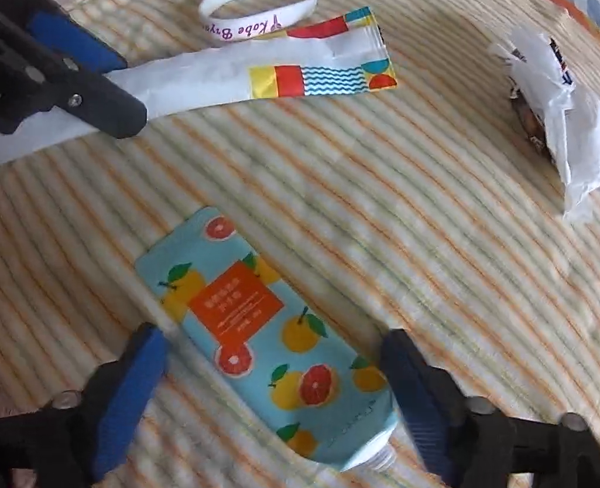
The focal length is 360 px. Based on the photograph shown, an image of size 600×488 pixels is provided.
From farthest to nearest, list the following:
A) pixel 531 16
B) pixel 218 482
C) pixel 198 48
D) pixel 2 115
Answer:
1. pixel 531 16
2. pixel 198 48
3. pixel 218 482
4. pixel 2 115

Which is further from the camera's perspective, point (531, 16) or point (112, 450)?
point (531, 16)

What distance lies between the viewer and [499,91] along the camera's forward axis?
0.538 ft

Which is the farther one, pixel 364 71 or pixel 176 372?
pixel 364 71

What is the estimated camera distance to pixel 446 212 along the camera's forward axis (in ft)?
0.452

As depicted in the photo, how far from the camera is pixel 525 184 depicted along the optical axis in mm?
147

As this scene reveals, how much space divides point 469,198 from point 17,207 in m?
0.199

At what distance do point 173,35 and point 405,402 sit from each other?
0.195 meters

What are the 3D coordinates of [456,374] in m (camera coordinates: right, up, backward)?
(0.058, -0.048, -0.117)

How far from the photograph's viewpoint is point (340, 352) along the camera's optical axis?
109 mm

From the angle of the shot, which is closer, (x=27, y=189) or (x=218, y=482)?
(x=218, y=482)

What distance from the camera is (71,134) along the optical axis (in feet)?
0.440

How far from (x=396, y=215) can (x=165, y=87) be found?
0.110 meters

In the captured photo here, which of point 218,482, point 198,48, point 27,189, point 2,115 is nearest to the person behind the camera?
point 2,115

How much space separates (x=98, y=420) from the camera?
0.204ft

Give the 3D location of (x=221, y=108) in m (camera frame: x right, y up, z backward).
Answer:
(-0.033, 0.059, -0.146)

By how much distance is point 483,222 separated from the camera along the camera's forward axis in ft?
0.453

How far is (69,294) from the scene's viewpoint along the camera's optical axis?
11.6cm

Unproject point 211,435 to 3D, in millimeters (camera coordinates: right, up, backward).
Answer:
(-28, -64, -105)

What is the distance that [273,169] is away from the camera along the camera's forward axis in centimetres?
13.8

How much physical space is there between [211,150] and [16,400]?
135mm

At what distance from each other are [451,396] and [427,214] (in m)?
0.078

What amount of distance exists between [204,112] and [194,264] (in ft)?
0.227
